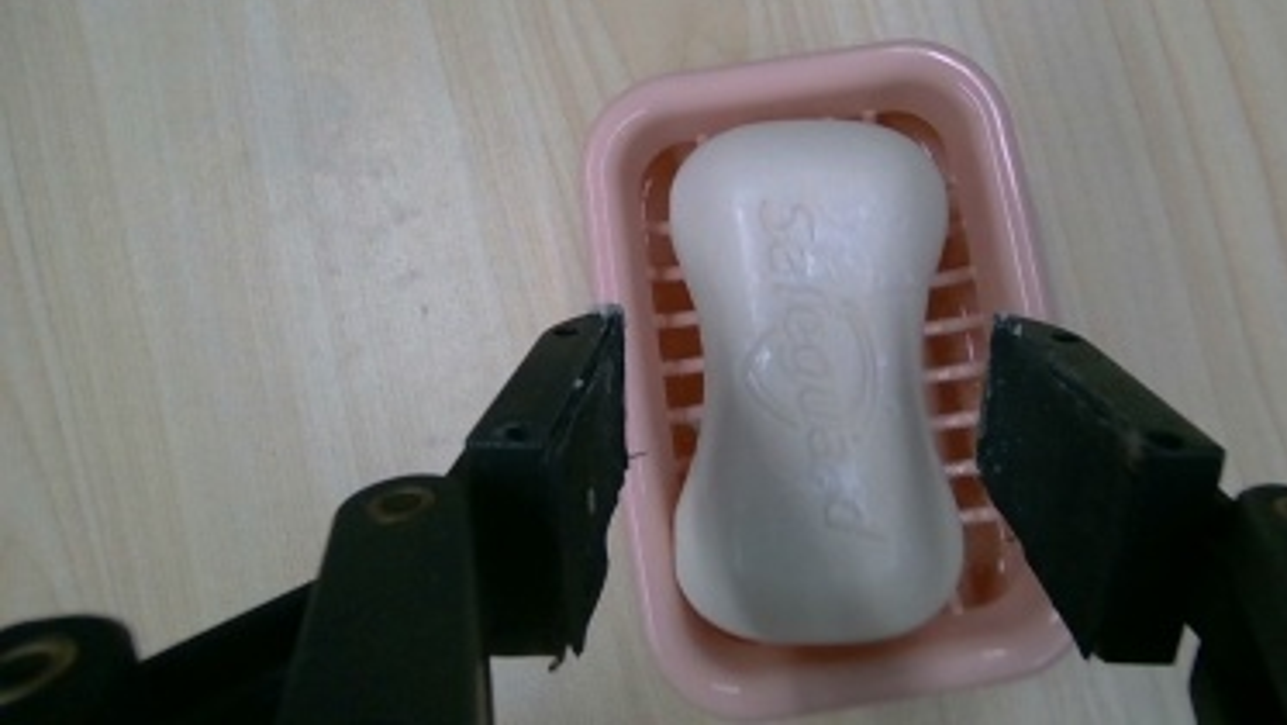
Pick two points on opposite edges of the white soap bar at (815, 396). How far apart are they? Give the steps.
True size ≈ 9.0 cm
Endpoints: (813, 122), (818, 639)
Apparent size = √((818 - 813)² + (639 - 122)²) = 517 px
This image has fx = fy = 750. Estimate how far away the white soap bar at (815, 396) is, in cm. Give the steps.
Depth = focal length × true size / apparent size = 750 × 9.0 / 517 = 13.1 cm
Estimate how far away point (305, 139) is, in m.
0.180
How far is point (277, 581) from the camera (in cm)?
16.9
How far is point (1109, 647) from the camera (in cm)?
7.4
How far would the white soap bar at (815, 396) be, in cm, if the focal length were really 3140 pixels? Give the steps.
Depth = focal length × true size / apparent size = 3140 × 9.0 / 517 = 54.7 cm
